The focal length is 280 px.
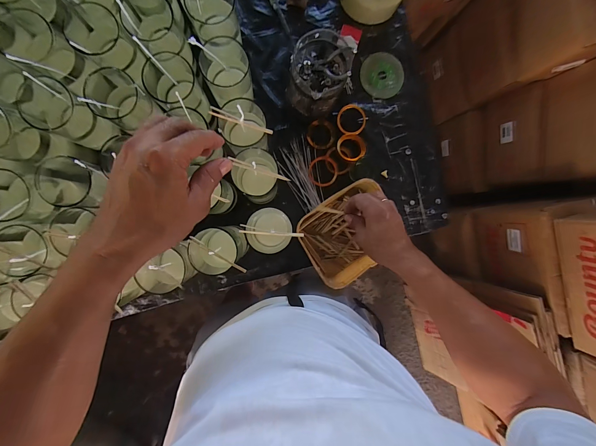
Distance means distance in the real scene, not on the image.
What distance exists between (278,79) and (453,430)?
2.085 feet

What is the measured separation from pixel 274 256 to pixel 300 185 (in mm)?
164

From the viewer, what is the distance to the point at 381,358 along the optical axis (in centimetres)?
33.4

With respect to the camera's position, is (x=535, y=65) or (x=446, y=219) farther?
(x=535, y=65)

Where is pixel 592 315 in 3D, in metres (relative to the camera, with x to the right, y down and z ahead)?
(0.811, 0.256, 0.783)

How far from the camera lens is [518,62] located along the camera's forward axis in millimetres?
1027

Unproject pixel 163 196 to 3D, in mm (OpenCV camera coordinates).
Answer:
(-107, -21, 227)

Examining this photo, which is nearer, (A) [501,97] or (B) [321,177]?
(B) [321,177]

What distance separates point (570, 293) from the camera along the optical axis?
830mm

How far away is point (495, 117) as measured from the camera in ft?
3.855

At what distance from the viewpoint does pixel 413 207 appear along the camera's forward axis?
0.639 m

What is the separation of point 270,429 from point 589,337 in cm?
103.3

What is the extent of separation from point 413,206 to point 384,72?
307mm

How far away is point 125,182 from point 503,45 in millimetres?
1402

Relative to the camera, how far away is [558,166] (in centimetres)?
101.1

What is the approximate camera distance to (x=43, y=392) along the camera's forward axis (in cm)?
23.5

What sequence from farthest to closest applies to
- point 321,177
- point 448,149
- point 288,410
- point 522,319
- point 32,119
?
point 448,149 → point 522,319 → point 321,177 → point 32,119 → point 288,410

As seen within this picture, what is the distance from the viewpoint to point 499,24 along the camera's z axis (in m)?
1.070

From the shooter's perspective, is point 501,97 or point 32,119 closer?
point 32,119

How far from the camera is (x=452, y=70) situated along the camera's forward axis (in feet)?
4.360

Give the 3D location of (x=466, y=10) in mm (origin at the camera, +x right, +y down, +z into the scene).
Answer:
(714, -903, 1203)

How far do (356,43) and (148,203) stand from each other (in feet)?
1.912

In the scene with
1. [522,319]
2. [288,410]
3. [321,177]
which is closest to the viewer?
[288,410]
